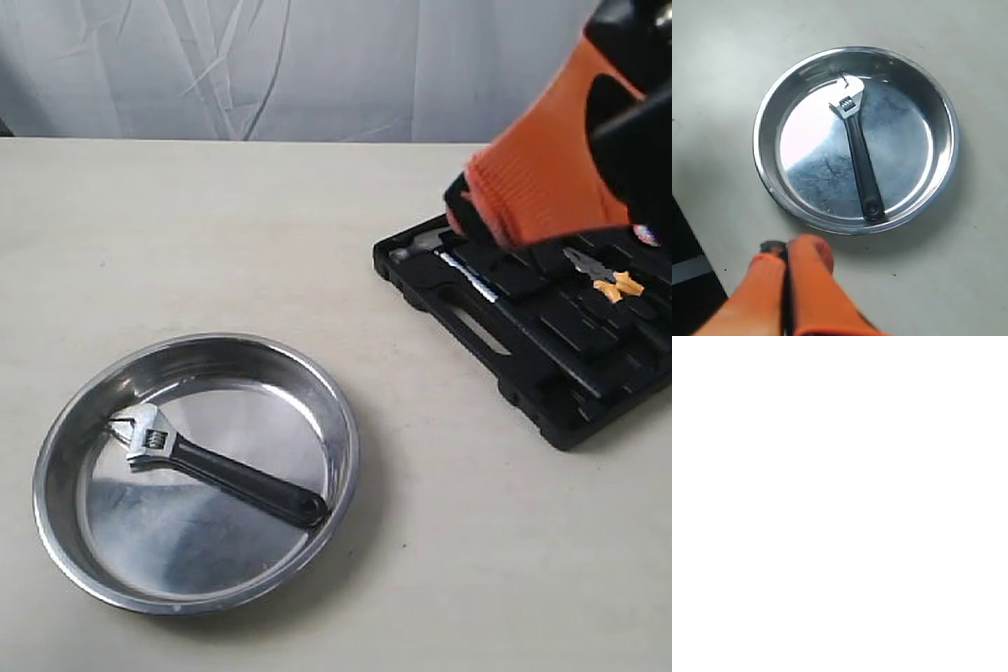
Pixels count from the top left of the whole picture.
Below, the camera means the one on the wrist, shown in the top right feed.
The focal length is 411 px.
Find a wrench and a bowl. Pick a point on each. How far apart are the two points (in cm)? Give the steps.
Wrench: pixel (857, 152), depth ≈ 48.9 cm
Bowl: pixel (766, 178), depth ≈ 48.3 cm
Offset across the image ≈ 11.2 cm
Depth offset = 48.9 - 48.3 = 0.6 cm
Total distance = √(offset across the image² + depth offset²) = √(11.2² + 0.6²) = 11.2 cm
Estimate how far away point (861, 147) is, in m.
0.492
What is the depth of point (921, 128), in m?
0.504
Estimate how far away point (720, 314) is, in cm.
7.8
